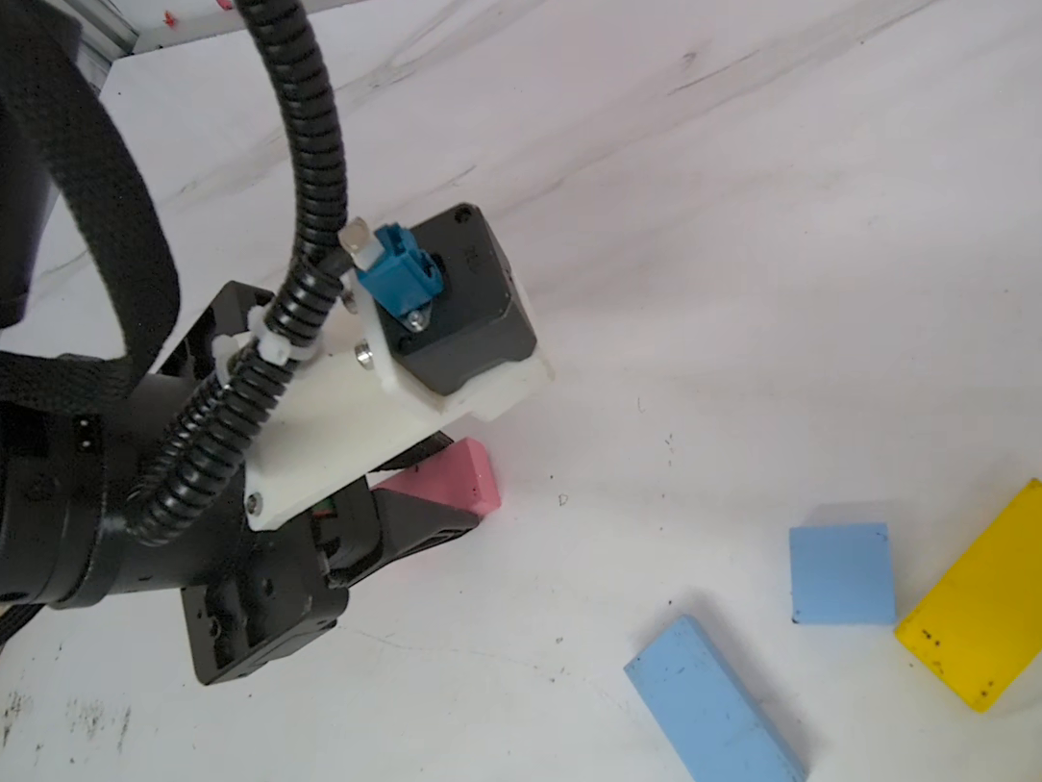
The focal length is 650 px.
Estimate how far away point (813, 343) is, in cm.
24.5
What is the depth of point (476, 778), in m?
0.250
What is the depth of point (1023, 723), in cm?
19.1
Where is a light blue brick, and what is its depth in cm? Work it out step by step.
Location: (715, 723)
Opposite edges: (675, 750), (754, 695)
Span in the image = √((754 − 675)² + (750 − 695)²) = 96 px
Actual span ≈ 3.1 cm
Distance from the camera = focal length × actual span / span in the image = 650 × 3.1 / 96 = 21.0 cm
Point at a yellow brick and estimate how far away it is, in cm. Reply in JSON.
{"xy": [1009, 592], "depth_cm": 18.7}
